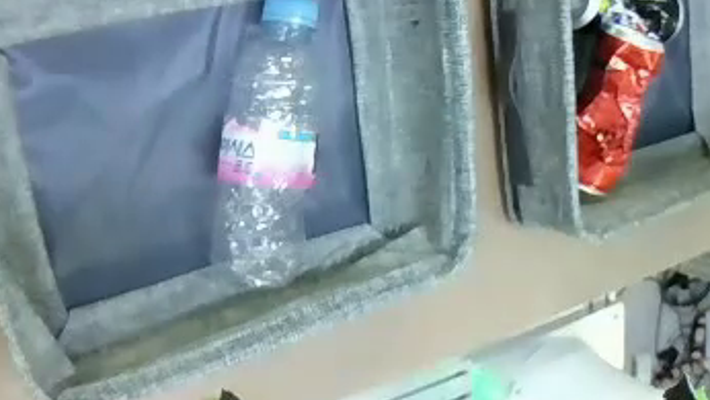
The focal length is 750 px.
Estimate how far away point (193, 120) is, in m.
0.36
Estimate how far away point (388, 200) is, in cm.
40.5
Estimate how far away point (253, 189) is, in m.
0.38
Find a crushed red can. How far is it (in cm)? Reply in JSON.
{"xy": [622, 31], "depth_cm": 43.4}
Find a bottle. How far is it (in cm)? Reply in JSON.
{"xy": [267, 142], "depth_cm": 37.1}
